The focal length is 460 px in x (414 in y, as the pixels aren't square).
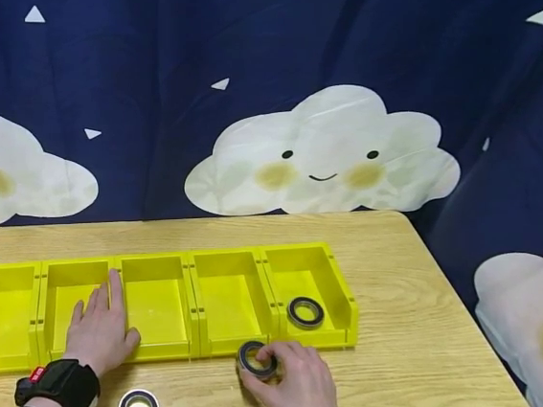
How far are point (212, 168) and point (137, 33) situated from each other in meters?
0.285

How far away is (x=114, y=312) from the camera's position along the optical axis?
56.7cm

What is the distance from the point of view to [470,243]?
819mm

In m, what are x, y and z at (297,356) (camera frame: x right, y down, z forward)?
(0.025, 0.196, 0.573)

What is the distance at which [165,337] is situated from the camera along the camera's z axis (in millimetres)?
653

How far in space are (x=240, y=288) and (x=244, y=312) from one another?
0.129 ft

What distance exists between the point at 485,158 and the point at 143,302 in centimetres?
54.7

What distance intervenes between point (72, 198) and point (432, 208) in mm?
619

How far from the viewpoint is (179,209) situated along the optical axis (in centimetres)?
78.8

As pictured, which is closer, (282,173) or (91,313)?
(91,313)

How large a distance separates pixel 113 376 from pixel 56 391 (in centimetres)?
18.6

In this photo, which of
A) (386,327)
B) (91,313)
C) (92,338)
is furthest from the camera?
(386,327)

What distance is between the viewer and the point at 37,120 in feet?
1.895

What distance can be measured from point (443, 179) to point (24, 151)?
0.696 metres

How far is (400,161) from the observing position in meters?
0.825

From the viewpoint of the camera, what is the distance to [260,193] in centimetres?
80.9

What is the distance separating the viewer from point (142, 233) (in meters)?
0.778

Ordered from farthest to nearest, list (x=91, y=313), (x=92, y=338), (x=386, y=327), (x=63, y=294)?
1. (x=386, y=327)
2. (x=63, y=294)
3. (x=91, y=313)
4. (x=92, y=338)

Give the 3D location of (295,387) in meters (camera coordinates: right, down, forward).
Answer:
(0.021, 0.223, 0.546)

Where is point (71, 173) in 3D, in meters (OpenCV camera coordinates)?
(-0.304, -0.049, 0.663)

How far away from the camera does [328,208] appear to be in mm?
878

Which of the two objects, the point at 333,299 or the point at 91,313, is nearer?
the point at 91,313
